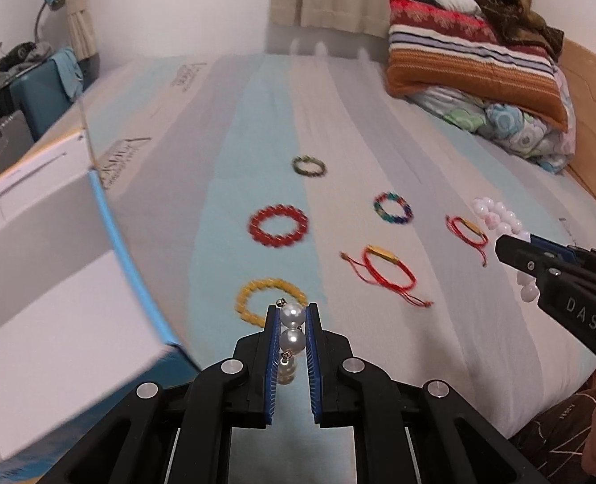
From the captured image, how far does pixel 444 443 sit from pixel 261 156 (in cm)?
48.7

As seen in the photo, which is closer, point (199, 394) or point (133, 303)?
point (199, 394)

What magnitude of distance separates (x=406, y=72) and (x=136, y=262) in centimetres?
91.1

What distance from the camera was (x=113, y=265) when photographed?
0.28 m

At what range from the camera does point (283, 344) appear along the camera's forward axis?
4.35 inches

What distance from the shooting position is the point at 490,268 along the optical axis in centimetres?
33.8

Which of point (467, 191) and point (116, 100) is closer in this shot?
point (467, 191)

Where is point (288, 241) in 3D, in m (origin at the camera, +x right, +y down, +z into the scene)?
(-0.011, -0.001, 0.335)

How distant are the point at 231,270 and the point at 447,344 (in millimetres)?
260

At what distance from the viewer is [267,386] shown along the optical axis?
0.07 metres

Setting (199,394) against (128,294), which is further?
(128,294)

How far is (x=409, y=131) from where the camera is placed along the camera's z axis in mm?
641

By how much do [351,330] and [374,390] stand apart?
0.21 m

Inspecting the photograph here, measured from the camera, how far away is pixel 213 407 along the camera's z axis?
5.6 cm

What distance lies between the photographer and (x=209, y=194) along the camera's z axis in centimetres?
38.7

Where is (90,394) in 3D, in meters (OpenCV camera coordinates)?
(-0.208, 0.151, 0.182)

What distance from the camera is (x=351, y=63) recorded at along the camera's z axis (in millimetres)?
965
